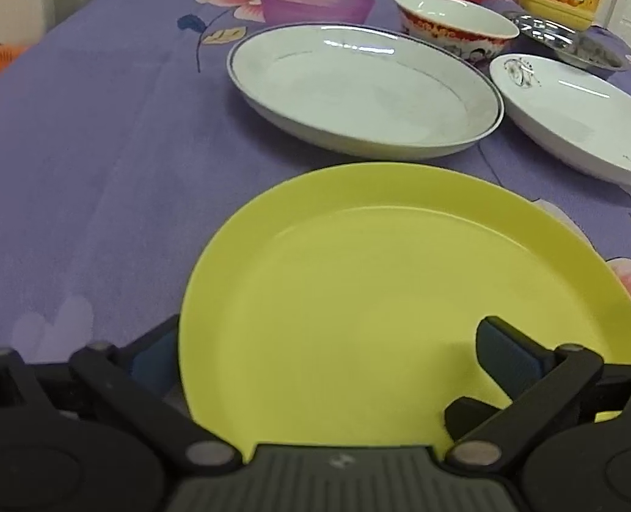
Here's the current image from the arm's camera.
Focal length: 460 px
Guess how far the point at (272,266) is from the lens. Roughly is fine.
6 in.
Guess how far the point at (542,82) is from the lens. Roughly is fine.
13 in.
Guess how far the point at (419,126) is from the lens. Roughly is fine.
10 in.
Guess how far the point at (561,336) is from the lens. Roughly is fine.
6 in.
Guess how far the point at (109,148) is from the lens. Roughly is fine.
9 in.
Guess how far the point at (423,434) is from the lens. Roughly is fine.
5 in.
